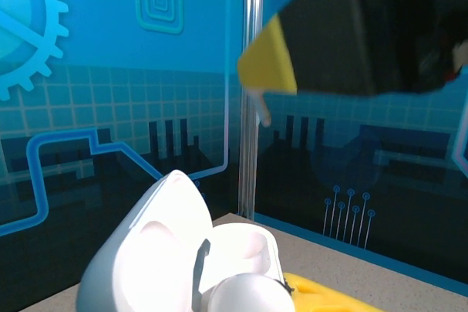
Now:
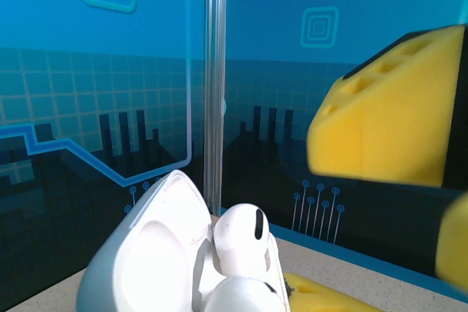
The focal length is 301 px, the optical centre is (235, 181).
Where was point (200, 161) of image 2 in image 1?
[235, 167]
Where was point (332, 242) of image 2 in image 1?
[363, 246]
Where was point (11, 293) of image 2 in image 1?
[71, 274]
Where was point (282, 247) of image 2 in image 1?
[313, 249]
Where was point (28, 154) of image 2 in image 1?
[91, 153]
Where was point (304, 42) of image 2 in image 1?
hidden
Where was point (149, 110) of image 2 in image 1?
[191, 119]
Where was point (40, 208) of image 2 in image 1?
[97, 201]
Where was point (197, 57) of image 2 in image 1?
[235, 72]
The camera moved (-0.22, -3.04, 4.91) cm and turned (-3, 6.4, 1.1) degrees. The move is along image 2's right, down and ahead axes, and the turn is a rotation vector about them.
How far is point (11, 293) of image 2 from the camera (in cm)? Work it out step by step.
In image 1: (71, 274)
Lens distortion: small
Corrected for the turn = (71, 274) rotated by (3, -6.4, -1.1) degrees = (29, 266)
Shift in y = 266 − 293 = -27 px
Pixels from centre = 266 − 181 = 85 px
Depth = (focal length × move down − pixels from centre × move ahead) / shift = (301 × (-3.04) − 85 × 4.91) / (-27) = (-915.04 − 417.35) / (-27) = -1332.39 / (-27) = 49.3 cm
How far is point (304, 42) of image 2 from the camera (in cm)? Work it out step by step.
In image 1: hidden, so can't triangulate
Depth by eye ≈ 64.5 cm
